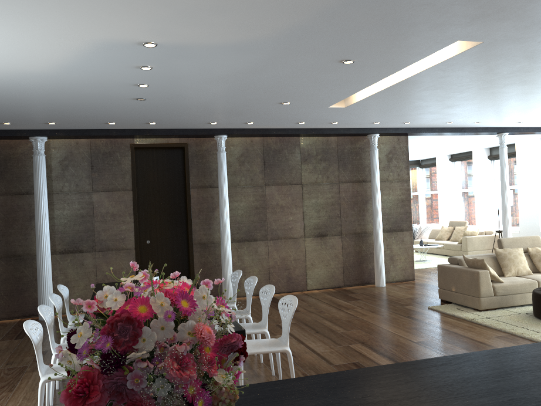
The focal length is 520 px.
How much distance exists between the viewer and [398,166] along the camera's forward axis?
10.3m

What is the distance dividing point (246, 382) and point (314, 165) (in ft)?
18.5

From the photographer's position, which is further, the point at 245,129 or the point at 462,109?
the point at 245,129

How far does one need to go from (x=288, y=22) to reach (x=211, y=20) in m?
0.57

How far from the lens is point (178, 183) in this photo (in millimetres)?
9372

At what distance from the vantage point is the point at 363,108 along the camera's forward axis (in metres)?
7.67

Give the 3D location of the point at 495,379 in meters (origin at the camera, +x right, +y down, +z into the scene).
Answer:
(0.85, 0.67, 1.96)

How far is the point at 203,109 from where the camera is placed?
23.4 ft

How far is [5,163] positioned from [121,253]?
7.63 feet

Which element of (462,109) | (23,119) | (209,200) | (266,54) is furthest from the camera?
(209,200)

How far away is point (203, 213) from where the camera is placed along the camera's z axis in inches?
364

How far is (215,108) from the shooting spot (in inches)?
281

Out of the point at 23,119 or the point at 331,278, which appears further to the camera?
the point at 331,278

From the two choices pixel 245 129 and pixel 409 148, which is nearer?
pixel 245 129

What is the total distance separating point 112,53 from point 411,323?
490 cm

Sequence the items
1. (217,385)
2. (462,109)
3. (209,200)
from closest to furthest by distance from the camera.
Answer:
1. (217,385)
2. (462,109)
3. (209,200)

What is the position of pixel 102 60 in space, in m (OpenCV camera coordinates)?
(-1.49, -1.27, 4.63)

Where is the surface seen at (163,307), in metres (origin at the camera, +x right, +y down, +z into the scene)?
(-0.29, 0.28, 1.40)

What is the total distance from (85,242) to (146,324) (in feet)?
25.3

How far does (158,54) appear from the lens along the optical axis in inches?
179

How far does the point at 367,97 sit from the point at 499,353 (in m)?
5.01

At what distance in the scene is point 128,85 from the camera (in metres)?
5.62

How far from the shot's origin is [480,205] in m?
15.0
